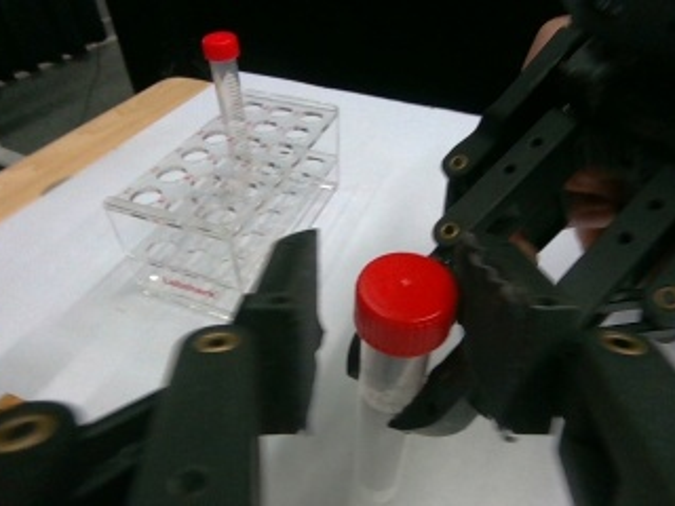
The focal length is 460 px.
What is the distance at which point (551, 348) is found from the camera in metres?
0.070

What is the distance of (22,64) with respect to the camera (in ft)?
6.483

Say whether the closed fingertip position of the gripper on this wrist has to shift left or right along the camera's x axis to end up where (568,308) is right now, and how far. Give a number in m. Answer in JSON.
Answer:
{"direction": "right", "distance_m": 0.022}

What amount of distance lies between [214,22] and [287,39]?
28.1 cm

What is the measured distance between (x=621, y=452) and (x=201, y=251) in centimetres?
25.2

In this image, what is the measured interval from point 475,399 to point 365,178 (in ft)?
0.987

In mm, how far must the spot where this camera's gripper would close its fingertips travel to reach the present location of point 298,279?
33

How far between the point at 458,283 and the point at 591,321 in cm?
3.8

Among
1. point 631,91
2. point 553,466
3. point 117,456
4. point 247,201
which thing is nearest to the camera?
point 117,456

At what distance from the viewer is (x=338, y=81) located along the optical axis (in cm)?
113.1

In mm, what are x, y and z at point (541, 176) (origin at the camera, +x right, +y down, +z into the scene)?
(60, -23, 133)

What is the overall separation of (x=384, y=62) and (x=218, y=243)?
86.2cm

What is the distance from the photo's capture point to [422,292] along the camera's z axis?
0.093m

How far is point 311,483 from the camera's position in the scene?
213 mm

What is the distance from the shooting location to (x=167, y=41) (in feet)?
4.425

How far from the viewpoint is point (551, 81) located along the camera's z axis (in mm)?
135

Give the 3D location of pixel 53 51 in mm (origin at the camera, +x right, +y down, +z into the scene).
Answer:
(-1280, -909, 2082)

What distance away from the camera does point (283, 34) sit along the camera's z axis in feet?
3.780

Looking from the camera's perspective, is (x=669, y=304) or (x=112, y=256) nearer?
(x=669, y=304)

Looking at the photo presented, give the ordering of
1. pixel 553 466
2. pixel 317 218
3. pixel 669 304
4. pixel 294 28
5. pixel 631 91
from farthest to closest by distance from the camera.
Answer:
pixel 294 28 > pixel 317 218 > pixel 553 466 > pixel 631 91 > pixel 669 304

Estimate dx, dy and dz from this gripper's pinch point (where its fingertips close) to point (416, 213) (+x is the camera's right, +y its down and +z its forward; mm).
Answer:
(49, -38, 244)

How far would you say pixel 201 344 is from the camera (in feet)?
0.236

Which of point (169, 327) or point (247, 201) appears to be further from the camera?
point (169, 327)

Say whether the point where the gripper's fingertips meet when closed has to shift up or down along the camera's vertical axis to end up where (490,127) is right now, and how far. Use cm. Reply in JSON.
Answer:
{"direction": "up", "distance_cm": 4.6}

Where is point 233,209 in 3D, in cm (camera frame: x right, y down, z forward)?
(-5.6, -2.3, 24.6)

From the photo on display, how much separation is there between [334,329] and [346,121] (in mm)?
265

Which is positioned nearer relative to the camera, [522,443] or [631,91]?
[631,91]
